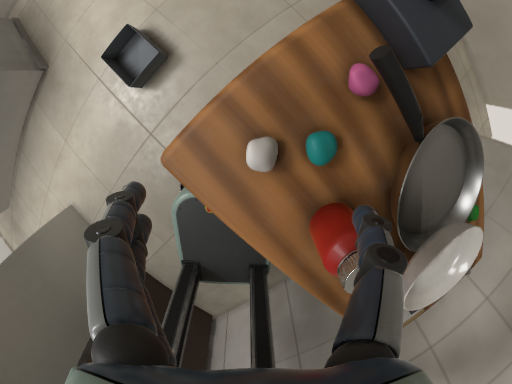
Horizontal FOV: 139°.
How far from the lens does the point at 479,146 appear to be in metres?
0.179

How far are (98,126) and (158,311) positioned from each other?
128.1cm

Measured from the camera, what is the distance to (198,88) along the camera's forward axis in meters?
0.932

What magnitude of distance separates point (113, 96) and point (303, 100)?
1189 millimetres

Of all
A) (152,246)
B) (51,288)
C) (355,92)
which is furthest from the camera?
(152,246)

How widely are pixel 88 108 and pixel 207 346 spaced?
1.841 meters

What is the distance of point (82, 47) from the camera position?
0.755 m

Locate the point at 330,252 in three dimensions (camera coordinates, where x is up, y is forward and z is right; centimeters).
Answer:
(-5.7, 18.4, 7.0)

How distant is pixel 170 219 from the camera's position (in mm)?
1210

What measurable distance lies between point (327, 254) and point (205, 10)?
117.5 cm

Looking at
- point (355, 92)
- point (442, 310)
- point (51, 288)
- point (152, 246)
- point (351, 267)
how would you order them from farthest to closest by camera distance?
point (152, 246), point (51, 288), point (442, 310), point (355, 92), point (351, 267)

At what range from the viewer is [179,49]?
0.844 meters

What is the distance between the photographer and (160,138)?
1021 mm

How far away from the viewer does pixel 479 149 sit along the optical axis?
182 mm

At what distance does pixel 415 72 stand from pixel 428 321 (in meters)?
0.926

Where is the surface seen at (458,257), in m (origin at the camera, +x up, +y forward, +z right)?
(-0.107, 0.221, 0.332)

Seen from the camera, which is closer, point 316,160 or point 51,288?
point 316,160

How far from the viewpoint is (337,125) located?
20.5 centimetres

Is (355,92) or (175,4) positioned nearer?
(355,92)

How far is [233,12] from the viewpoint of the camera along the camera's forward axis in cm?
77.8

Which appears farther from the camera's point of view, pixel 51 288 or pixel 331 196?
pixel 51 288

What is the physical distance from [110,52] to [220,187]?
3.730 ft

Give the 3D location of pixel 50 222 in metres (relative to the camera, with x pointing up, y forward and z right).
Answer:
(-0.202, 0.918, -1.362)
